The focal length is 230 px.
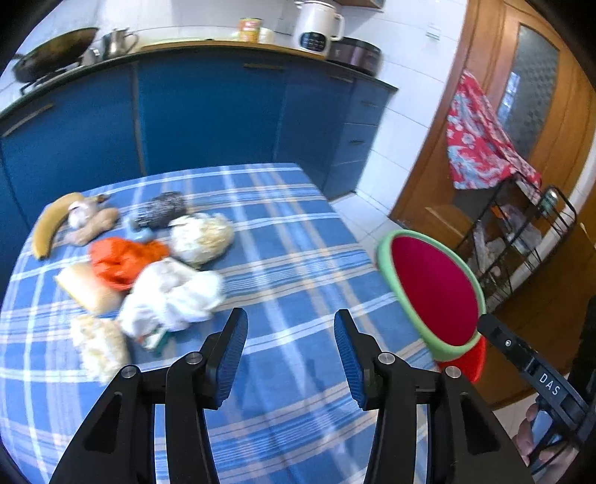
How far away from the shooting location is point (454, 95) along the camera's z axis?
728 mm

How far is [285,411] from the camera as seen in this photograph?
154 mm

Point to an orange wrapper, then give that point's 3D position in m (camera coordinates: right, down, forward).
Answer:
(123, 260), at (-0.150, 0.005, 0.164)

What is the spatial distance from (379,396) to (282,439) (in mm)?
128

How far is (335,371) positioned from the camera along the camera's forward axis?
0.185 metres

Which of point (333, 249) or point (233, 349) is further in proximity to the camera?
point (333, 249)

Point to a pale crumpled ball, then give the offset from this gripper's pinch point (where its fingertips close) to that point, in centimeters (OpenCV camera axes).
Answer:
(203,236), offset (-8.5, -5.2, 7.9)

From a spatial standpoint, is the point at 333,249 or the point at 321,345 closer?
the point at 321,345

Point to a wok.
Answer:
[51,51]

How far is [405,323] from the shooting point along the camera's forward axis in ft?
0.761

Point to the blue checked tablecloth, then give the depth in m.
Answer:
(291, 238), 0.291 m

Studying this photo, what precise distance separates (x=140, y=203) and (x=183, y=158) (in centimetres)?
34.3

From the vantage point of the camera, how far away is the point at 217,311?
20.5 centimetres

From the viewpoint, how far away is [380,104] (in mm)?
1004

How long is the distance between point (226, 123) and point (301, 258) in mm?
531

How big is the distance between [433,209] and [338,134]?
71.0 centimetres

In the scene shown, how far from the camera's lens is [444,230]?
114.6 centimetres

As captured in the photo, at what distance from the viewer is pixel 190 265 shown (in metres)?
0.218

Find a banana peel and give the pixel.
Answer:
(50,223)

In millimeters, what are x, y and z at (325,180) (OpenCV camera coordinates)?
(173, -388, 1158)

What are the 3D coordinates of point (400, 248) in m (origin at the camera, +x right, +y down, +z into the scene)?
(0.206, -0.011, 0.406)

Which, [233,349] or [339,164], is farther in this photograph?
[339,164]
